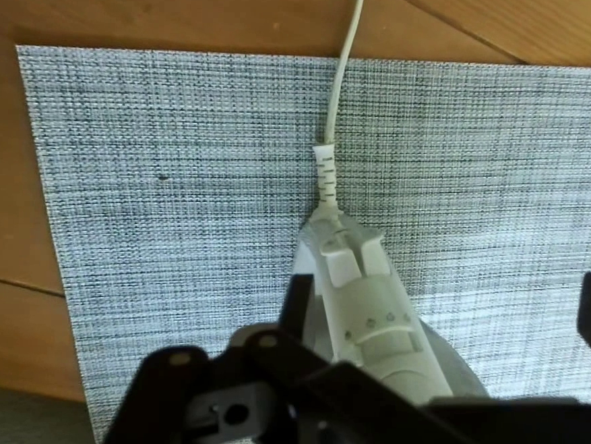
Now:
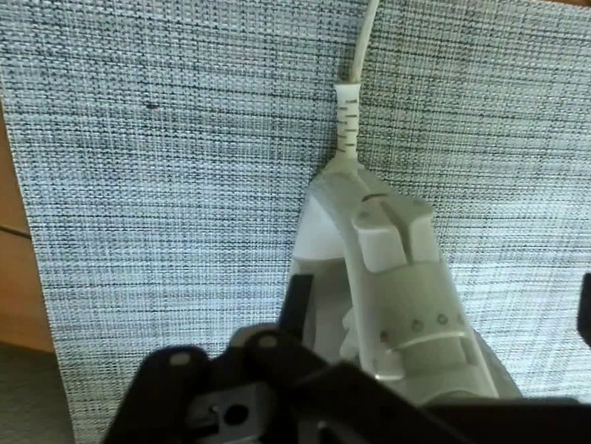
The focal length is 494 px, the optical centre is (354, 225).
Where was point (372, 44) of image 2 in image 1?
[341, 112]
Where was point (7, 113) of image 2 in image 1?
[46, 193]
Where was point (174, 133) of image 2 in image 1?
[182, 198]
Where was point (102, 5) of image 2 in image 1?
[121, 102]
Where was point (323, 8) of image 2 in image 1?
[297, 87]
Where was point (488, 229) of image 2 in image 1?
[463, 260]
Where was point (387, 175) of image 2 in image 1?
[366, 219]
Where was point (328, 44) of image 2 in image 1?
[304, 115]
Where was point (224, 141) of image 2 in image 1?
[224, 201]
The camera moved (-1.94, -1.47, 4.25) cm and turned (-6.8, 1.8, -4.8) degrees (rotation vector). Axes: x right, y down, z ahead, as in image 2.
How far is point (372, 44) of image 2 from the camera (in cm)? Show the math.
In image 1: (341, 112)
Lens distortion: small
Without the rotation = (341, 112) rotated by (6.8, -1.8, 4.8) degrees = (337, 47)
Disparity in x = 337 - 372 = -35 px
Pixels from centre = 337 - 354 = -17 px
Depth = (focal length · move right - pixels from centre · move ahead) / disparity = (494 · (-1.94) - (-17) · 4.25) / (-35) = (-958.36 - (-72.25)) / (-35) = -886.11 / (-35) = 25.3 cm
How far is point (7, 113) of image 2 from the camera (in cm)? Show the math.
In image 1: (46, 193)
Lens distortion: small
Without the rotation = (46, 193) rotated by (6.8, -1.8, 4.8) degrees = (25, 105)
Disparity in x = 25 - 7 = 18 px
Pixels from centre = 25 - 354 = -329 px
Depth = (focal length · move right - pixels from centre · move ahead) / disparity = (494 · (-1.94) - (-329) · 4.25) / 18 = (-958.36 - (-1398.25)) / 18 = 439.89 / 18 = 24.4 cm
